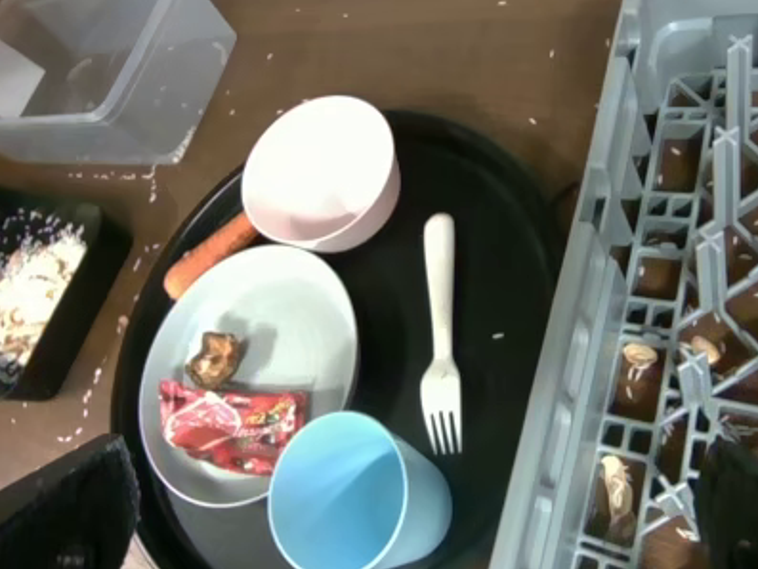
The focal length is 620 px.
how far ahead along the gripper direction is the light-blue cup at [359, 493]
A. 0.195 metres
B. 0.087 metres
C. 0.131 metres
A

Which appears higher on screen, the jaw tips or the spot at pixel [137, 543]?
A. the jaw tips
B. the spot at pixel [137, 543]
A

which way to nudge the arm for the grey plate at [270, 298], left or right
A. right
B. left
B

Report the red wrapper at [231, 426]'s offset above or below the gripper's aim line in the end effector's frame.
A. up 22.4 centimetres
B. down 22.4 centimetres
B

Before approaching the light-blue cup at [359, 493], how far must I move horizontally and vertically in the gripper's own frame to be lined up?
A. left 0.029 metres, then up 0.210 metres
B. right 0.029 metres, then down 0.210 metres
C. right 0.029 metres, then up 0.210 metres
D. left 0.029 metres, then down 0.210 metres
D

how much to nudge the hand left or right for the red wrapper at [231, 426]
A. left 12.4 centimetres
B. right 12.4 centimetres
A

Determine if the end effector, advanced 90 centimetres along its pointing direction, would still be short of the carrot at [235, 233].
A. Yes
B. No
B

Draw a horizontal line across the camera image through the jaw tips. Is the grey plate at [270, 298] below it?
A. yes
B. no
B

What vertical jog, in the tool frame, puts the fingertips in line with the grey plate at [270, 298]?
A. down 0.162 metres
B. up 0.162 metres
A

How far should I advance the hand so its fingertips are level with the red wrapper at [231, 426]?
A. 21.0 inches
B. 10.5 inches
B

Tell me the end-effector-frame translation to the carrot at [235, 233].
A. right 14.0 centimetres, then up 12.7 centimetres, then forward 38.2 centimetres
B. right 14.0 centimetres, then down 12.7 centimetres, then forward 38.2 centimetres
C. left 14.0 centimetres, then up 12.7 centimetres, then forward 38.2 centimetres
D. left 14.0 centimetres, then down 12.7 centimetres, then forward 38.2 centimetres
D

